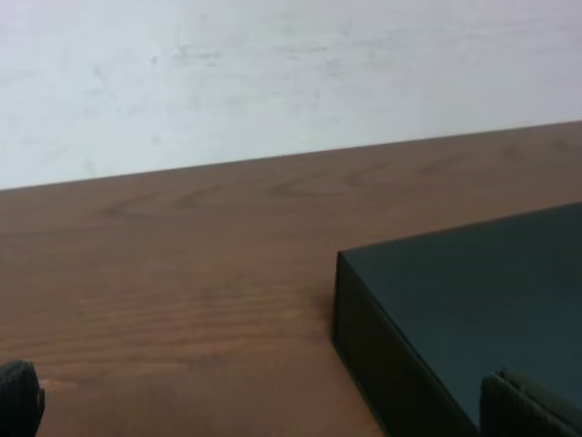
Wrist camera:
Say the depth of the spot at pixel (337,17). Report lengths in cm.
57.4 cm
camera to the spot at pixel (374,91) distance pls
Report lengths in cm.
64.0 cm
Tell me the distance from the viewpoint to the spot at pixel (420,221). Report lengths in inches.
18.8 in
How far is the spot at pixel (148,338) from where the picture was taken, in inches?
13.1 in
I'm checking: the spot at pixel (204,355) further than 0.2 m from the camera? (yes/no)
Yes
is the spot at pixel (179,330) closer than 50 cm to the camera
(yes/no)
Yes
